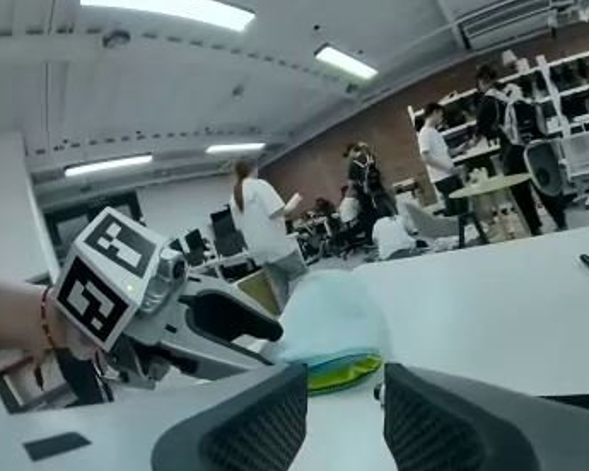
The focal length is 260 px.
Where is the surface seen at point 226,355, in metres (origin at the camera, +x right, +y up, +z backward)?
(-0.059, -0.099, -0.205)

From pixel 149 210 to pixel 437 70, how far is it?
608.1cm

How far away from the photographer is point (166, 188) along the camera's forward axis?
553.8 centimetres

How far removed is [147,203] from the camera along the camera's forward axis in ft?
17.37

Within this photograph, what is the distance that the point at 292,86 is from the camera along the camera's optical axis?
372.6cm

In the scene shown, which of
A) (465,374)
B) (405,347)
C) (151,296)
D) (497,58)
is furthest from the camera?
(497,58)

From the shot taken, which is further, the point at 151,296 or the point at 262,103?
the point at 262,103

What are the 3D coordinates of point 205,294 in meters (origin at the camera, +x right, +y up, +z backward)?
(-0.091, -0.059, -0.258)

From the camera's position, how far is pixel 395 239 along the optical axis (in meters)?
2.57

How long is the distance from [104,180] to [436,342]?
5.46 metres

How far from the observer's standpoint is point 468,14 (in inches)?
90.10

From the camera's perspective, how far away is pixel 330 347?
22.7 centimetres

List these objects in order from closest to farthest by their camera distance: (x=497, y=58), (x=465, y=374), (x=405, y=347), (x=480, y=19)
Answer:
(x=465, y=374) < (x=405, y=347) < (x=480, y=19) < (x=497, y=58)

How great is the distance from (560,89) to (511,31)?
1.15 m

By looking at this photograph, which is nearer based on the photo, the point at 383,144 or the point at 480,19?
the point at 480,19

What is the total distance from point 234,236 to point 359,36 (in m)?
2.95

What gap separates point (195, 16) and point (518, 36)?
165.78 inches

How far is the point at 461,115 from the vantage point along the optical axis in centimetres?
302.4

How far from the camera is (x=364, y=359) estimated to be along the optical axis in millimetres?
207

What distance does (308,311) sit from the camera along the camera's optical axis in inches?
12.07

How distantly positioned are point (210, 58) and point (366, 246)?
355.3 cm

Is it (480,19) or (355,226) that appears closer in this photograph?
(480,19)

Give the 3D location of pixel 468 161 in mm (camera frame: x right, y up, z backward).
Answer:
(2533, 1133, -3204)
